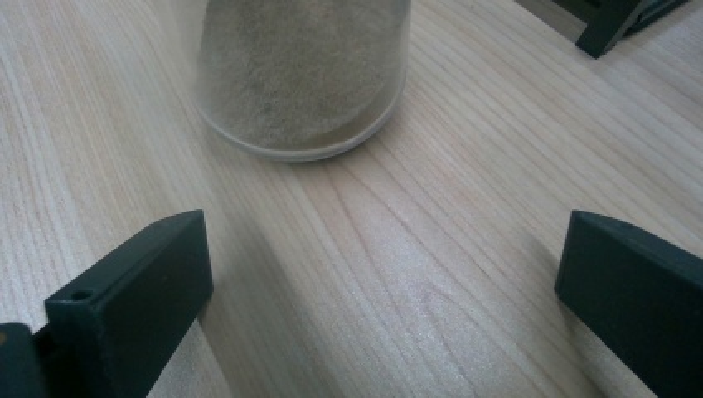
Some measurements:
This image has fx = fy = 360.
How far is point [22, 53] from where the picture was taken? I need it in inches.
Around 5.6 inches

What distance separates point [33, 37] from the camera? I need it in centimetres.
Around 14.7 centimetres

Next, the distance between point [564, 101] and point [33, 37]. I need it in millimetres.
Around 211 millimetres

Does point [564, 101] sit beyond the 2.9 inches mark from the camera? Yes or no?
Yes

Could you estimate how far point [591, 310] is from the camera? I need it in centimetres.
Around 7.8 centimetres

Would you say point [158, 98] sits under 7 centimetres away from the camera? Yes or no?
No

